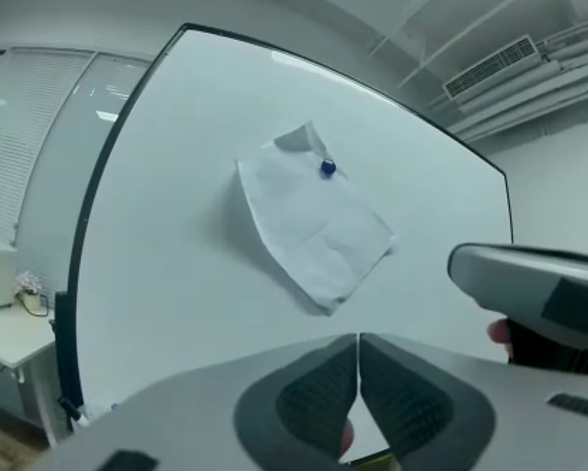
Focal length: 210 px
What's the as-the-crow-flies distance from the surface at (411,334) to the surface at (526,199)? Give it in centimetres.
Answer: Roughly 221.4 centimetres
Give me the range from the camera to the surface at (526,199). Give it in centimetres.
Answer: Roughly 126.2 centimetres
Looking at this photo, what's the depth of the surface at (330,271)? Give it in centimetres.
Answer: Roughly 37.2 centimetres
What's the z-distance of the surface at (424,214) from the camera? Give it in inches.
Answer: Roughly 17.5 inches
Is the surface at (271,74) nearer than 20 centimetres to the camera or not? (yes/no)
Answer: No
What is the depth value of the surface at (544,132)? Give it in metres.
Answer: Roughly 1.050 metres
